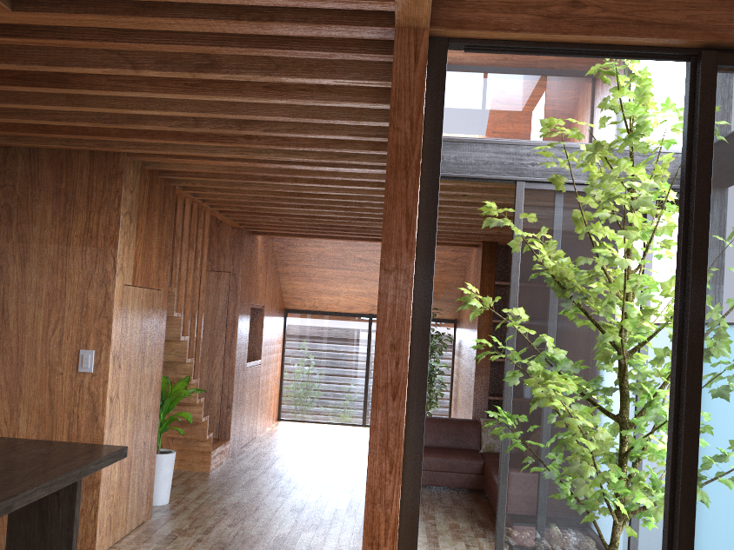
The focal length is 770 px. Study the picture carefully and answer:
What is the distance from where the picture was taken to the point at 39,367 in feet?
14.3

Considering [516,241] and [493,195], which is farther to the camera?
[493,195]

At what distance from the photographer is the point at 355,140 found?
12.9ft

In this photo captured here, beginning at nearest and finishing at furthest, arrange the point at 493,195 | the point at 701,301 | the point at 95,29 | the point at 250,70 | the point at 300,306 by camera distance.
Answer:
the point at 701,301
the point at 95,29
the point at 250,70
the point at 493,195
the point at 300,306

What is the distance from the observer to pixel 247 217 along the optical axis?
6960 mm

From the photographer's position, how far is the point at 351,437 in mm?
9506

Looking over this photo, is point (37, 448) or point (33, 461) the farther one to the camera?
point (37, 448)

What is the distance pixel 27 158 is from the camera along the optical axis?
175 inches

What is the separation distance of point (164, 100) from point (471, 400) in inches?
202

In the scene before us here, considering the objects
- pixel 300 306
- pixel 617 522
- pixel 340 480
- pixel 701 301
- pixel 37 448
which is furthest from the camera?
pixel 300 306

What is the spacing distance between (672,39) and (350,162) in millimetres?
2194

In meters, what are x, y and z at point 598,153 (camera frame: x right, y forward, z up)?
(1.00, 3.37, 0.53)

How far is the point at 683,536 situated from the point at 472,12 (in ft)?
5.31

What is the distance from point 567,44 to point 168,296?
3.89m

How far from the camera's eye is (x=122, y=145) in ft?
14.0

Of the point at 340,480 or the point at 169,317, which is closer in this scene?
the point at 169,317

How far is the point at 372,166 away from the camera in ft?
14.3

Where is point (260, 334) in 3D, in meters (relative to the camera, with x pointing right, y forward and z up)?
(-1.26, 9.11, -0.71)

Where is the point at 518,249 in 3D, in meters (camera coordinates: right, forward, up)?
(0.67, 3.44, 0.11)

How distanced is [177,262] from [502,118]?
8.63 ft

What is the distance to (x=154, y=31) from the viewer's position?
101 inches

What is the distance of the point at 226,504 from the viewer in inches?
226

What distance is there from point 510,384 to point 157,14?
6.58ft
